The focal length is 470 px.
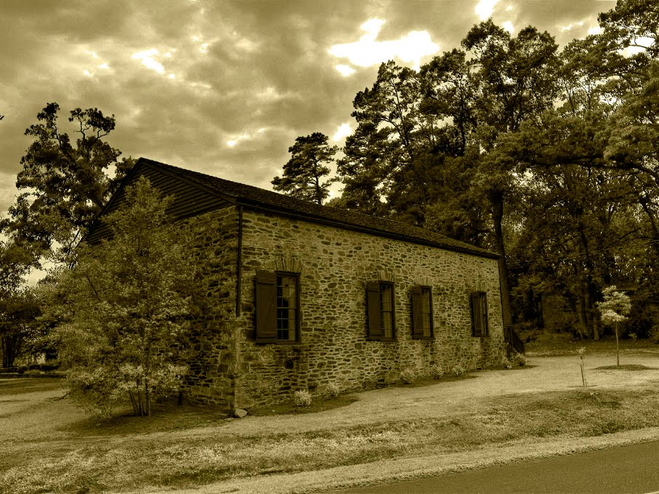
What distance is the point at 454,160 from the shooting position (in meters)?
30.8

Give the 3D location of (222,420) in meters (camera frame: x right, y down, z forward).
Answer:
(-2.33, 3.77, 10.19)

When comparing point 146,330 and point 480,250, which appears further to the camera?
point 480,250

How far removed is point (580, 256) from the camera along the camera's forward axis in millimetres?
33126

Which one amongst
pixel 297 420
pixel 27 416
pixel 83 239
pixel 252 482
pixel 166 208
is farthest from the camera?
pixel 83 239

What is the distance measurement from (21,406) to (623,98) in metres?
26.9

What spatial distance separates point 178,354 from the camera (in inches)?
491

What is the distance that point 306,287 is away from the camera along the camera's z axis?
1292 centimetres

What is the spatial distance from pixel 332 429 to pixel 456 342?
10413mm

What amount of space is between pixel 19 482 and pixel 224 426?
3.67 m

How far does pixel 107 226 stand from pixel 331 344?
896 centimetres

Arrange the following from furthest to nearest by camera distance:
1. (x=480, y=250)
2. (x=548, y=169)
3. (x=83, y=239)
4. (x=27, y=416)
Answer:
(x=548, y=169)
(x=480, y=250)
(x=83, y=239)
(x=27, y=416)

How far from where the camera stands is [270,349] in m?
11.7

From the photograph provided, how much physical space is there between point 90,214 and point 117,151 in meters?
5.15

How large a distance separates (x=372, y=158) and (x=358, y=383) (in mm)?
24273

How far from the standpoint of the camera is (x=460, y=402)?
36.6 feet

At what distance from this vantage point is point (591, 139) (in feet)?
77.4

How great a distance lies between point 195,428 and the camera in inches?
374

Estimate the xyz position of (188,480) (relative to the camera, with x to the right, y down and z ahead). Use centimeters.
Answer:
(-204, 338, 677)

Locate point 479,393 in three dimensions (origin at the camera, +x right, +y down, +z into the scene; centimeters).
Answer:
(390, 382, 1243)

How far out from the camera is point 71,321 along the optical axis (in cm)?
1232

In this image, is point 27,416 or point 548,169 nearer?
point 27,416

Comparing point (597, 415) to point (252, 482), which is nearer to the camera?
point (252, 482)
